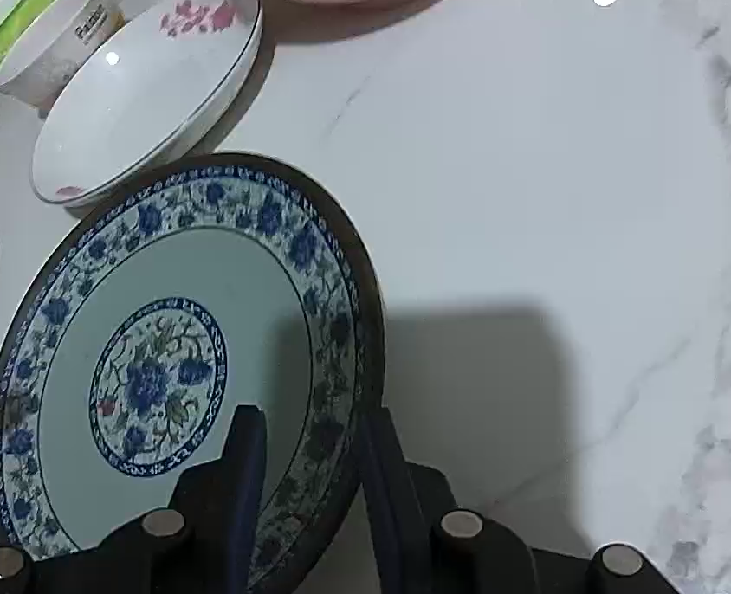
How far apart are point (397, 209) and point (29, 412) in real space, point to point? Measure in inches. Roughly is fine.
7in or so.
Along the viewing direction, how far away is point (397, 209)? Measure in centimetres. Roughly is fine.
Maybe 19cm.
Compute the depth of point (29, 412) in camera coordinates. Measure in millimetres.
It's 206mm away.
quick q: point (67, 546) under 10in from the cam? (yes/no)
Yes
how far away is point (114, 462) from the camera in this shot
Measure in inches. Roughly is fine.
7in or so.
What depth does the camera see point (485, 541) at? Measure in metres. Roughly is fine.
It's about 0.08m away.
